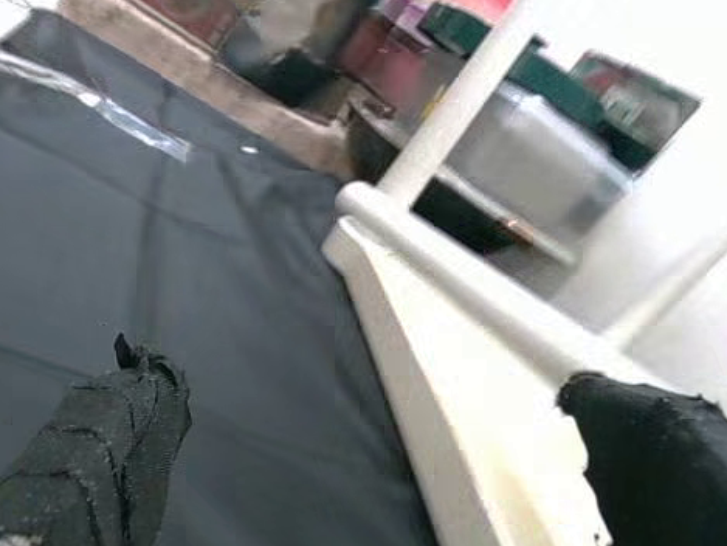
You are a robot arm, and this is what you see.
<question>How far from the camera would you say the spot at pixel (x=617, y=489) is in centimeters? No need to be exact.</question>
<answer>Approximately 9 cm.</answer>
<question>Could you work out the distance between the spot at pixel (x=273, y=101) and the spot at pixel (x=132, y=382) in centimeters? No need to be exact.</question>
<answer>~107 cm</answer>
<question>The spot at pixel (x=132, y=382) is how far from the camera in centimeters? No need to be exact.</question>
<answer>Roughly 8 cm.</answer>
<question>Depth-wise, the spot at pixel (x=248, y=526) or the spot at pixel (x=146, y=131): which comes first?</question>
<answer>The spot at pixel (x=248, y=526), it seems.</answer>
